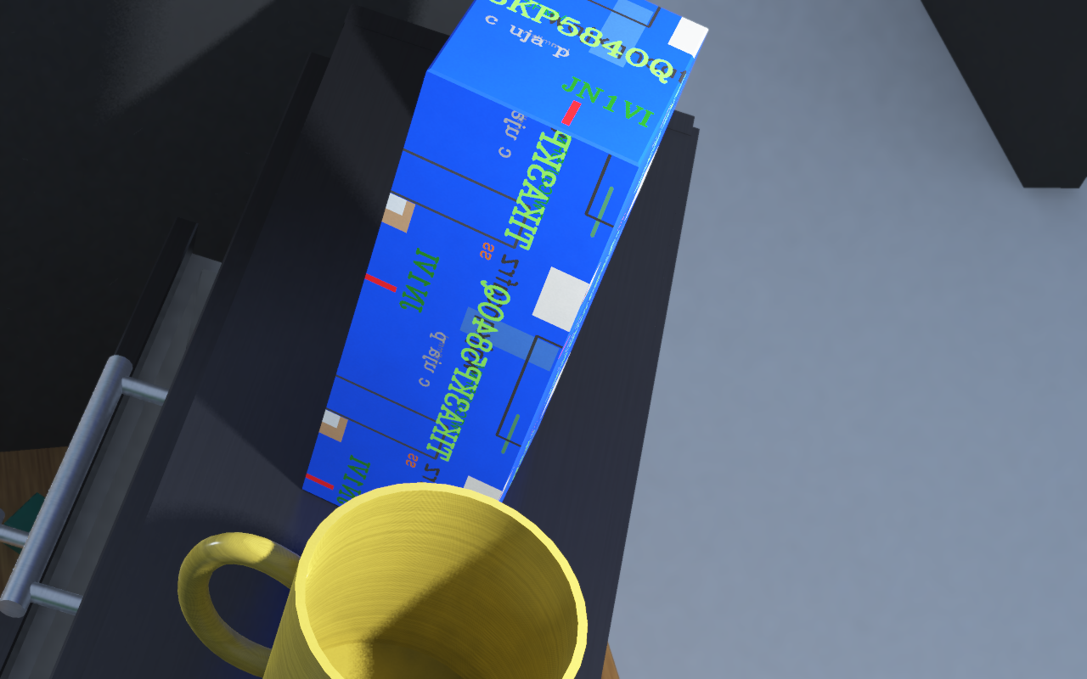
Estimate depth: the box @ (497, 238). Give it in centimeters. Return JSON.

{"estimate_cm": 62}

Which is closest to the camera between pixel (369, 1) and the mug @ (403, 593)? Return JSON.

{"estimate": "mug @ (403, 593)"}

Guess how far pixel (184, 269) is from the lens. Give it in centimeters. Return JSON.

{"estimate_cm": 101}

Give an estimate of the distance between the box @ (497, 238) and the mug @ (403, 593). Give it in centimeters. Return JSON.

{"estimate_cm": 13}

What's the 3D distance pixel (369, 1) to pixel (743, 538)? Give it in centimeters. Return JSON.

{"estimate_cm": 137}

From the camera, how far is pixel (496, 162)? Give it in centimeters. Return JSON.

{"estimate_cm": 60}

